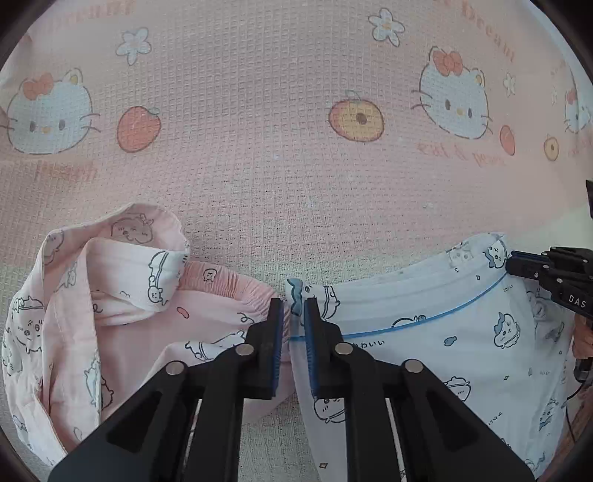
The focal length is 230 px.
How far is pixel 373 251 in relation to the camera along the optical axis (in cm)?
20.2

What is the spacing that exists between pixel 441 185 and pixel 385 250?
0.139 meters

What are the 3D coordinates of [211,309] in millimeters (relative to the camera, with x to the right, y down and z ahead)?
(-54, 42, 138)

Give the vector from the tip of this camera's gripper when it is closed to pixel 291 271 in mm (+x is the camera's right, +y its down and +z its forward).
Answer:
(-2, -13, 62)

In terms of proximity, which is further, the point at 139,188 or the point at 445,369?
the point at 139,188

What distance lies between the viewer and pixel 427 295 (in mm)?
165

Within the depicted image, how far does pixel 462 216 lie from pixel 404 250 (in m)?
0.111

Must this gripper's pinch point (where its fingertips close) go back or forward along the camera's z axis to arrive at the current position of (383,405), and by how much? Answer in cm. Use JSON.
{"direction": "back", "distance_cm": 8.1}

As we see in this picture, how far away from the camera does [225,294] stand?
0.142 m

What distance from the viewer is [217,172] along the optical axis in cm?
24.4

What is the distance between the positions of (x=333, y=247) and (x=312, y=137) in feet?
0.479

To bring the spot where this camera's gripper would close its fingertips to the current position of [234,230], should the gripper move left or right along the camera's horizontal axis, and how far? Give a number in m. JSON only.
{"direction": "left", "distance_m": 0.056}

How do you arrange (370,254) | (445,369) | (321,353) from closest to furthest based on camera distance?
(321,353) → (445,369) → (370,254)

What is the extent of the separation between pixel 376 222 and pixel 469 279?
11.2 cm

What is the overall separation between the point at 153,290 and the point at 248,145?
20.4cm

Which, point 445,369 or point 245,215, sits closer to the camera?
point 445,369

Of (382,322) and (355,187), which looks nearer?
(382,322)

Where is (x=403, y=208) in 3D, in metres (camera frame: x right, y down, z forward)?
(0.120, -0.041, 0.225)

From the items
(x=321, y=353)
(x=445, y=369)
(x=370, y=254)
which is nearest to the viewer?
(x=321, y=353)

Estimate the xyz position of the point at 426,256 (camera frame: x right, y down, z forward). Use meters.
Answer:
(0.132, 0.010, 0.199)

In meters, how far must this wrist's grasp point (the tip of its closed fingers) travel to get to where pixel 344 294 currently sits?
0.045

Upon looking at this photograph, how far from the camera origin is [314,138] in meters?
0.258

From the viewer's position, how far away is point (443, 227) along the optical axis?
215 millimetres

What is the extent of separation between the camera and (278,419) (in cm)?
13.6

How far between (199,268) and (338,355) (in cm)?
11.1

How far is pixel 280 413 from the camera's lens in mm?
138

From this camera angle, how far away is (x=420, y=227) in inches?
8.44
